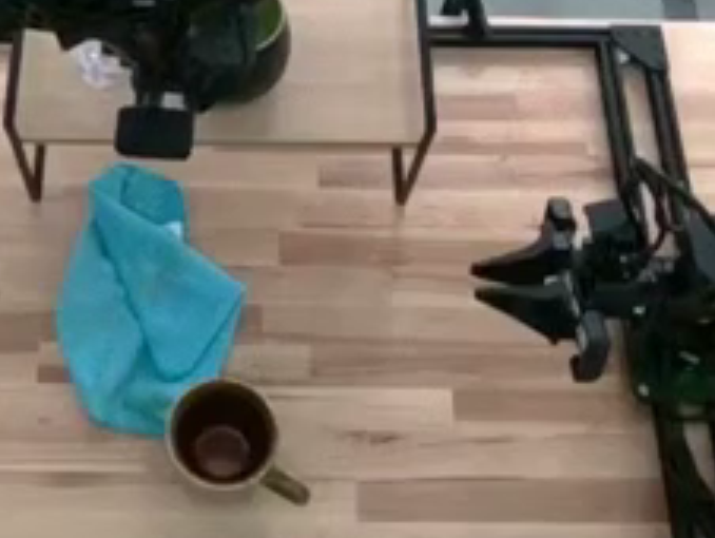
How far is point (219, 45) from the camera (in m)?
0.786
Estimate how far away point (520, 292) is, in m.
0.858
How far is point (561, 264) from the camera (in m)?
0.895
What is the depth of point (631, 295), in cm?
85.1
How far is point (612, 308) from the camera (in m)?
0.857
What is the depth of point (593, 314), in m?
0.811
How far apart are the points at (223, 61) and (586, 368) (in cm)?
38.2
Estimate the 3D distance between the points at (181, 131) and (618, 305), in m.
0.399
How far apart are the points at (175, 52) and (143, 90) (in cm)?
6.9
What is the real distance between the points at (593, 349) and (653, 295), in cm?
9.5
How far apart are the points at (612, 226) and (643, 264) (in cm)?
3.9
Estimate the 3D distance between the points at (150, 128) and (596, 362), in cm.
40.4
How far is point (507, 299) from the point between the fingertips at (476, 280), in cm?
3.4
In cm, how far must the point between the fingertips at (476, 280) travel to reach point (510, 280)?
4.1
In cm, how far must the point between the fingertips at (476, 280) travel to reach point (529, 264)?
5.2
